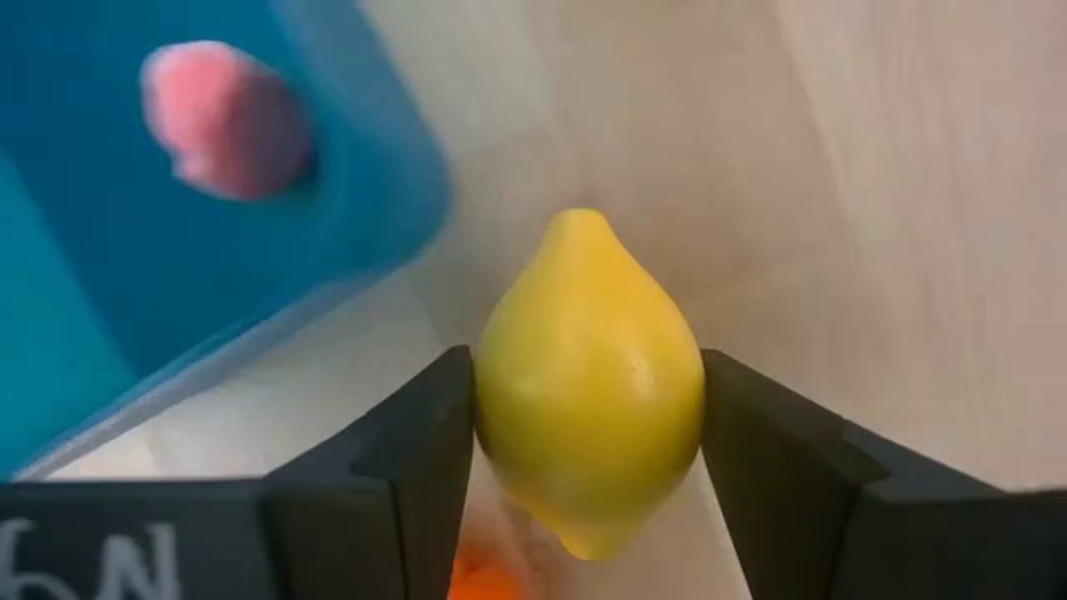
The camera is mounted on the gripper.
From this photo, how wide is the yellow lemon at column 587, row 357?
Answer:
~4.4 cm
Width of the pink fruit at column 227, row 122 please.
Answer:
~2.8 cm
